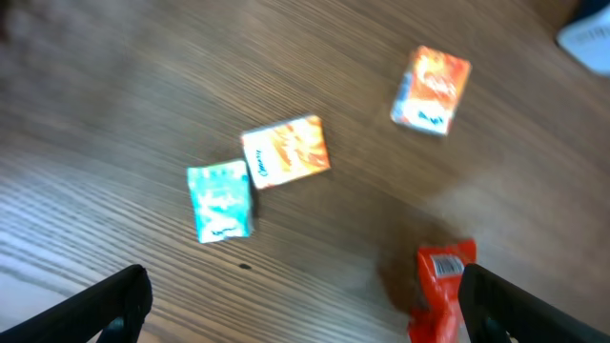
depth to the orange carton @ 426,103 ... 29.9 cm.
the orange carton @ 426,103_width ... 5.7 cm.
